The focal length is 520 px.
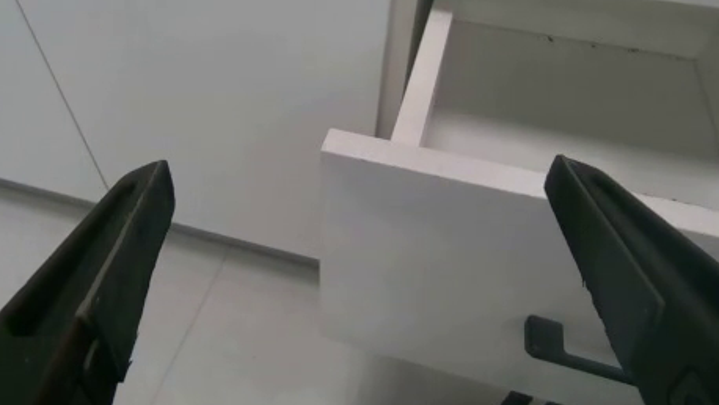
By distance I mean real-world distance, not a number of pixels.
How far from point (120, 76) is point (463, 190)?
416mm

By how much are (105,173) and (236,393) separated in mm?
328

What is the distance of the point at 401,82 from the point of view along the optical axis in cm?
45.4

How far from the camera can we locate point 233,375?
628mm

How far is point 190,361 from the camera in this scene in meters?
0.63

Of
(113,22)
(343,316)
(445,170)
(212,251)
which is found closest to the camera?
(445,170)

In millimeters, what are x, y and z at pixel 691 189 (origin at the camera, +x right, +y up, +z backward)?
(301, 12, -486)

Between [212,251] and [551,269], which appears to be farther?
[212,251]

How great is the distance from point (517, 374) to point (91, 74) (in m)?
0.49

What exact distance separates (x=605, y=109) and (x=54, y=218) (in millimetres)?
766

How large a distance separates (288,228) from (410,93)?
0.35 metres

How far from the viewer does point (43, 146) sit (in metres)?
0.64

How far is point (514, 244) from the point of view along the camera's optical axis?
263 millimetres

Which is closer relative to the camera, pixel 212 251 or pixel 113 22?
pixel 113 22

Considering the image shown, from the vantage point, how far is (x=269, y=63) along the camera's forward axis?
1.506ft

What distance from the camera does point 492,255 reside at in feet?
0.90

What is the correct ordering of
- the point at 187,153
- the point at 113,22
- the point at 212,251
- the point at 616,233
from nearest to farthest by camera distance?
the point at 616,233 → the point at 113,22 → the point at 187,153 → the point at 212,251

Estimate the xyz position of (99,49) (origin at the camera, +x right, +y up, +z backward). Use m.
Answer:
(-0.259, 0.152, -0.489)

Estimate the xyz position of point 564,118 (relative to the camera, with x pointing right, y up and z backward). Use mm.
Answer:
(205, 85, -532)

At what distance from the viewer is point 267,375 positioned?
632 mm

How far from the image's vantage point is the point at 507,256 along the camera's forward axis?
27.1cm

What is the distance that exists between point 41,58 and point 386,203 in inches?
18.10
